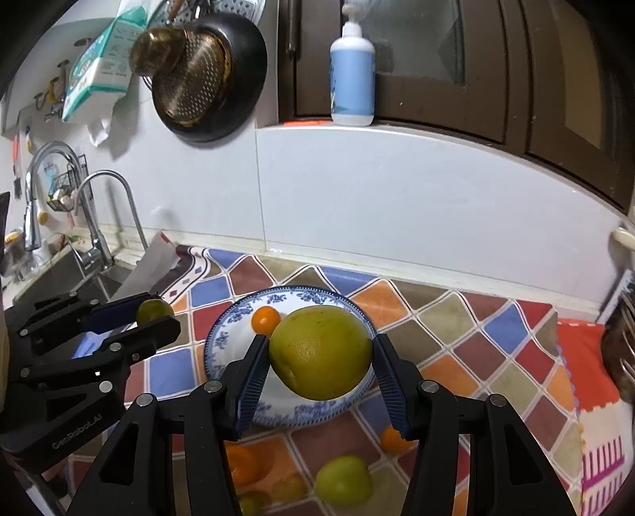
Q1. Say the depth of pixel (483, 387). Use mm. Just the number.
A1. 233

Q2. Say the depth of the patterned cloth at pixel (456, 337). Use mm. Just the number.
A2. 305

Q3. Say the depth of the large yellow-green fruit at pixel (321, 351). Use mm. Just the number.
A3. 101

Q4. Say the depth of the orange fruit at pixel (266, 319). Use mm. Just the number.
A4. 294

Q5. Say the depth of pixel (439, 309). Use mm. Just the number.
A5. 327

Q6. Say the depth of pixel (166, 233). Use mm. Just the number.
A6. 465

